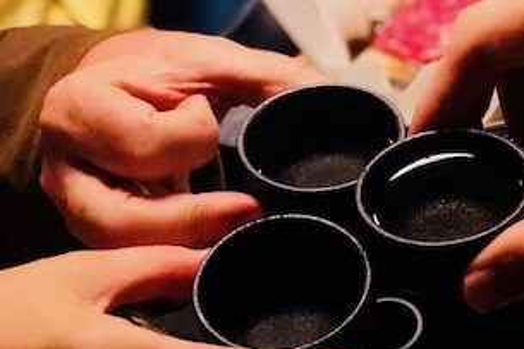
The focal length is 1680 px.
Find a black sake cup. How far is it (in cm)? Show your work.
Position in the image: (286, 286)
Edge pixels: (193, 293), (371, 281)
Size in pixels = √((371 − 193)² + (293 − 281)²) = 178 px
Real size ≈ 5.5 cm
Distance from the camera = focal length × real size / size in pixels = 1680 × 5.5 / 178 = 51.9 cm
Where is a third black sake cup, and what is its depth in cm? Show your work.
Position in the image: (440, 203)
Edge pixels: (373, 257), (517, 145)
Size in pixels = √((517 − 373)² + (257 − 145)²) = 182 px
Real size ≈ 5.7 cm
Distance from the camera = focal length × real size / size in pixels = 1680 × 5.7 / 182 = 52.6 cm
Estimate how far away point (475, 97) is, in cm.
55.9
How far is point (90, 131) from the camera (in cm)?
60.2
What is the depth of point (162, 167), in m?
0.598
